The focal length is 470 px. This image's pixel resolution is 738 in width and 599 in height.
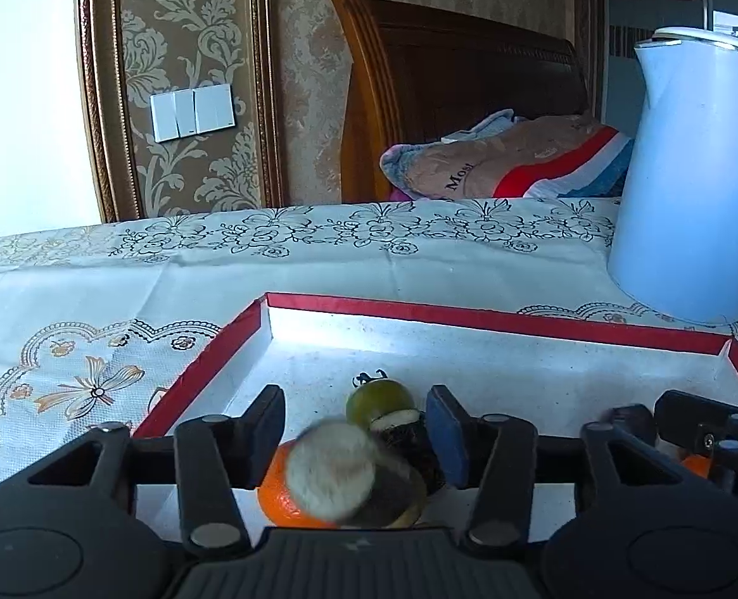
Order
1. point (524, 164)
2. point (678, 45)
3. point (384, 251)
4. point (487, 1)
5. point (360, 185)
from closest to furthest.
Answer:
1. point (678, 45)
2. point (384, 251)
3. point (524, 164)
4. point (360, 185)
5. point (487, 1)

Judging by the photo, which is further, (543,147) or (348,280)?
(543,147)

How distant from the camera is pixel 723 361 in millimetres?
247

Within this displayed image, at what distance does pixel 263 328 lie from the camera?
0.30 metres

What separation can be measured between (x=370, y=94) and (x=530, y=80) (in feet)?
3.39

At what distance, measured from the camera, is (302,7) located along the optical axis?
964 millimetres

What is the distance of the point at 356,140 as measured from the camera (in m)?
1.14

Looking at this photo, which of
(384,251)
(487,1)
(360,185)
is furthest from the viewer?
(487,1)

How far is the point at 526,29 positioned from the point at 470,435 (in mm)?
2120

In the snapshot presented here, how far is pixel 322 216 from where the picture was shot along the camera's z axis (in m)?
0.53

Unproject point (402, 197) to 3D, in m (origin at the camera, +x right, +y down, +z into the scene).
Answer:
(0.081, -0.244, 1.120)

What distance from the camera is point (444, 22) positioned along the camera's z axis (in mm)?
1281

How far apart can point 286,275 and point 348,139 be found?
2.778 feet

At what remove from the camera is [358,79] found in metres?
1.07

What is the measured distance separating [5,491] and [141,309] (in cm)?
32.1

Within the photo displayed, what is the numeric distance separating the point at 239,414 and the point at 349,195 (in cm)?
103.1

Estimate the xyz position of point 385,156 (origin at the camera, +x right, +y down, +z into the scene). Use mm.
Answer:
(40, -336, 1085)

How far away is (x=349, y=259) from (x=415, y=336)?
0.16 metres

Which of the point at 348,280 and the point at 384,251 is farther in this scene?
the point at 384,251

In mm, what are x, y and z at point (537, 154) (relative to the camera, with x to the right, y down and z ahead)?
(467, -395, 1210)

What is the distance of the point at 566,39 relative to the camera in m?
2.13

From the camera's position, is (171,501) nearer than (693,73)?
Yes

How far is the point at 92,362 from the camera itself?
0.29 m
